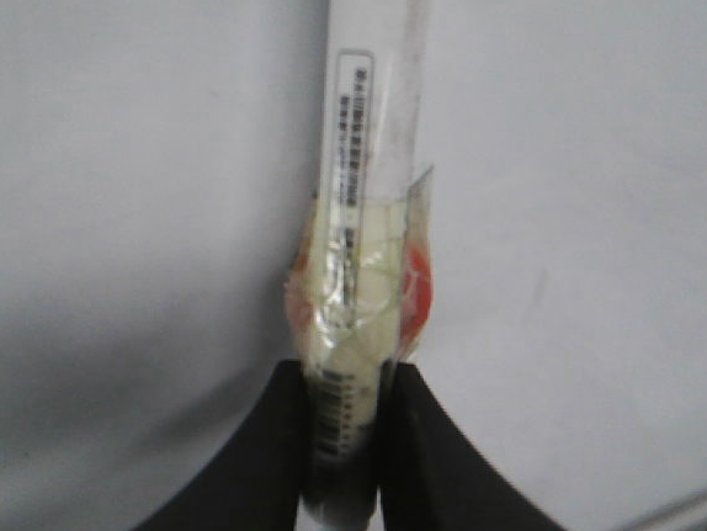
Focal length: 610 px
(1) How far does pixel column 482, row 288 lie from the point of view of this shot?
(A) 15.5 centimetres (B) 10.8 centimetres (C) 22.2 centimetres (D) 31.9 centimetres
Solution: A
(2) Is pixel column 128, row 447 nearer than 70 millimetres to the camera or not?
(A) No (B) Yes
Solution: A
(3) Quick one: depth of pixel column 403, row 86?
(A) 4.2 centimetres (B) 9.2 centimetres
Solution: B
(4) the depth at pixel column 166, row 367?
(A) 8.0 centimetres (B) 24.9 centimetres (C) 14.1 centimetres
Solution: C
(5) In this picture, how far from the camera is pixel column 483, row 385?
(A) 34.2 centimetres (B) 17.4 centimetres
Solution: B
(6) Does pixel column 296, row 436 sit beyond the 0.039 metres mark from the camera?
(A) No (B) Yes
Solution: B
